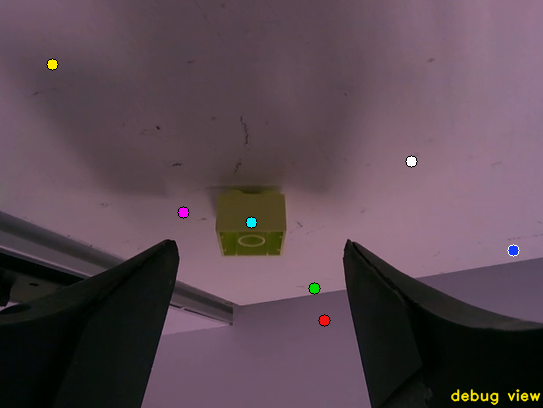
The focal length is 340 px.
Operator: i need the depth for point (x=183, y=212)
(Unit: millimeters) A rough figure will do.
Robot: 186 mm
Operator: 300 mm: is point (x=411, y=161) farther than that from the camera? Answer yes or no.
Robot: no
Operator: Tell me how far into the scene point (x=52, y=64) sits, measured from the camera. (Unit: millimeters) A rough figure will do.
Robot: 103 mm
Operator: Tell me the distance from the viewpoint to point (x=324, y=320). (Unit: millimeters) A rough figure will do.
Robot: 385 mm
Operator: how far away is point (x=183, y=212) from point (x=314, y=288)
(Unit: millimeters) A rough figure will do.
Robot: 179 mm
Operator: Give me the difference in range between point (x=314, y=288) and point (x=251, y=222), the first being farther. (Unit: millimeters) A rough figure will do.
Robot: 167 mm
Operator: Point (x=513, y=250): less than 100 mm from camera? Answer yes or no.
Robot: no
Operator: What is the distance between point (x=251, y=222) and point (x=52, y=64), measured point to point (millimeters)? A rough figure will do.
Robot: 92 mm
